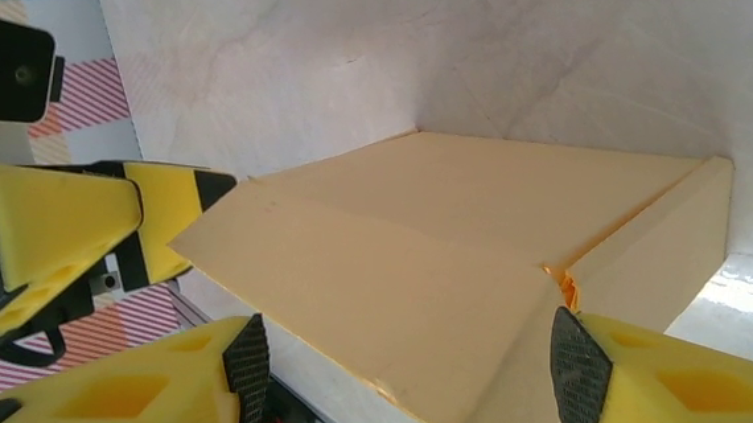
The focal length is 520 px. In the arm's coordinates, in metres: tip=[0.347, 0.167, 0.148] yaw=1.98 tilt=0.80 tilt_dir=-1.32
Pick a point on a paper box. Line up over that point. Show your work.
Paper box: at (420, 255)
Going straight down, the gripper lands at: (658, 166)
Gap right in the image ≈ -0.031 m
Gap up in the image ≈ -0.012 m
Image right, in the arm's axes = (cos(yaw), sin(yaw)) = (cos(1.98), sin(1.98)) = (-0.398, 0.917)
Image up, in the arm's axes = (-sin(yaw), cos(yaw)) = (-0.917, -0.398)
Move = gap right × image right + gap up × image up = -0.031 × (-0.398, 0.917) + (-0.012) × (-0.917, -0.398) = (0.023, -0.024) m
Target = tip + move = (0.347, 0.167) + (0.023, -0.024) = (0.370, 0.143) m
Distance to move = √(0.023² + (-0.024)²) = 0.033 m
Lined up to begin with (within 0.02 m)? 0.033 ≥ 0.02, so no
